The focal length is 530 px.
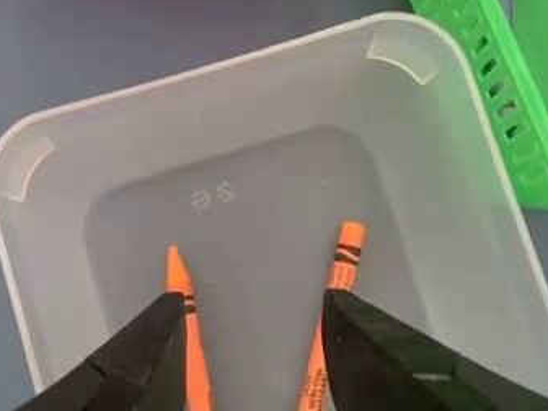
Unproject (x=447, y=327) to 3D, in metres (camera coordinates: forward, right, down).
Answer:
(0.194, 0.060, 0.043)

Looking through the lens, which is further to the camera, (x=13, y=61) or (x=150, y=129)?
(x=13, y=61)

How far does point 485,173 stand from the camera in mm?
144

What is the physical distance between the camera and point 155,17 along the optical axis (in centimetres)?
20.6

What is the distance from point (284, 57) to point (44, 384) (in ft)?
0.335

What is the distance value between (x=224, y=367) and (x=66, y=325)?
0.204ft

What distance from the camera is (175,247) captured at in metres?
0.190

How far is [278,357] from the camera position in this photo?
0.616 ft

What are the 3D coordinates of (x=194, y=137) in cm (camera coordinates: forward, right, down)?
(17.6, -2.7, -2.2)

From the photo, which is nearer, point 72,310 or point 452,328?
point 72,310

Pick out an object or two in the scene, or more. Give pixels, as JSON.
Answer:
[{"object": "clear plastic bin", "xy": [220, 62]}]

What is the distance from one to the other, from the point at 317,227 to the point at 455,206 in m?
0.050

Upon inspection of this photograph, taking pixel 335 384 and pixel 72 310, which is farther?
pixel 72 310

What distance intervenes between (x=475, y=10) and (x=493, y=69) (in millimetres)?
17

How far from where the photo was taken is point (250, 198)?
19.7cm

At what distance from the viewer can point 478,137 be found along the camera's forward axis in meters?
0.144

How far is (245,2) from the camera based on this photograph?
0.692ft

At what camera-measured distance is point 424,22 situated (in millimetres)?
144
